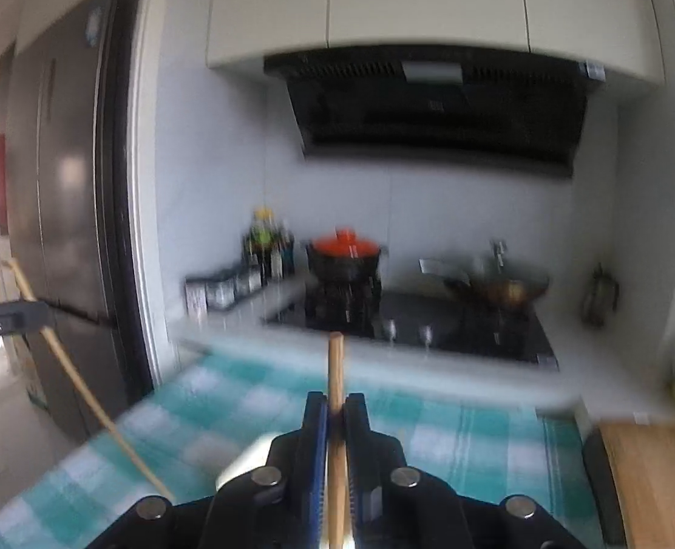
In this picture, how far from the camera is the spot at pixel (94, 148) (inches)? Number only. 32.1
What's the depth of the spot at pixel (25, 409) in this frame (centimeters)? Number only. 149.6
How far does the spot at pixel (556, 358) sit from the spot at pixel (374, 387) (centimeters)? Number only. 45.6
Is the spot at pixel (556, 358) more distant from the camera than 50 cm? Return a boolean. True
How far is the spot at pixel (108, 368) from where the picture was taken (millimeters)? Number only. 1004
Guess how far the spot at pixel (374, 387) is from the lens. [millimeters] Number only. 759
